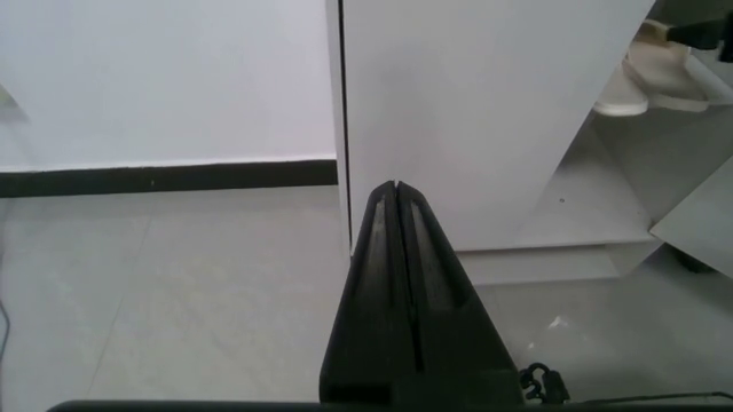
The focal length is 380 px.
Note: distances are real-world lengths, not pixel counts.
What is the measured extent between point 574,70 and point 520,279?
410 mm

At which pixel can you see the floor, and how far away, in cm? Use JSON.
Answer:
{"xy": [172, 299], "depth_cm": 60.7}

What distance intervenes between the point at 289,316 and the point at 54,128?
493mm

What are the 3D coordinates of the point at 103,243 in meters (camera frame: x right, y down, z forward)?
(-0.462, 0.058, 0.658)

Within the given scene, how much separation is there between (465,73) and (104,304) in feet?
2.101

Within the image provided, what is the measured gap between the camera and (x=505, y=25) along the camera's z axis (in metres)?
0.277

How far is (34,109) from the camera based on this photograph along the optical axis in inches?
22.75

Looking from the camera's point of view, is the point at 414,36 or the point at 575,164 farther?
the point at 575,164

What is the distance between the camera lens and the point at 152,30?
0.503 m

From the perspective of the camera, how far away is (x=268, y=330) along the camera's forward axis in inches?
22.98

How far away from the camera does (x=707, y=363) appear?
56.4cm

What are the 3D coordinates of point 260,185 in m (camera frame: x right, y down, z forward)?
(-0.199, -0.047, 0.722)

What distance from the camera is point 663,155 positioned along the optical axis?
1.650 ft

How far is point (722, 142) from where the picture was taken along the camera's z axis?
1.383 ft

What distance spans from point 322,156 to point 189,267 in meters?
0.302

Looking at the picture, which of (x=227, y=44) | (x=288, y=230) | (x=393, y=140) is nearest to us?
(x=393, y=140)

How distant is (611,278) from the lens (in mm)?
643

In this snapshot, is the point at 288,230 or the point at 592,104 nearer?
the point at 592,104
